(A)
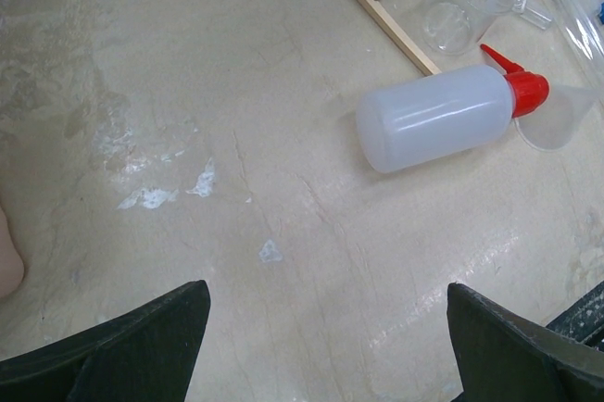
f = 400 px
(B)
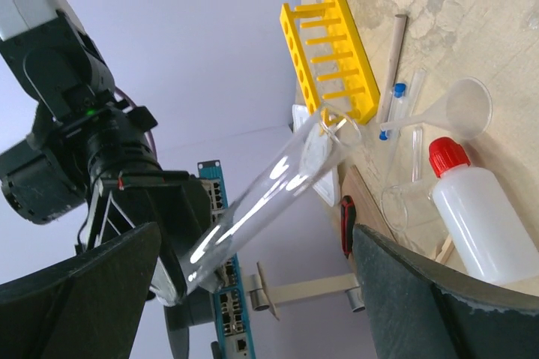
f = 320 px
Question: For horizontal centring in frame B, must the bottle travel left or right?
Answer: left

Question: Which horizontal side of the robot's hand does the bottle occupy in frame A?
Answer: right

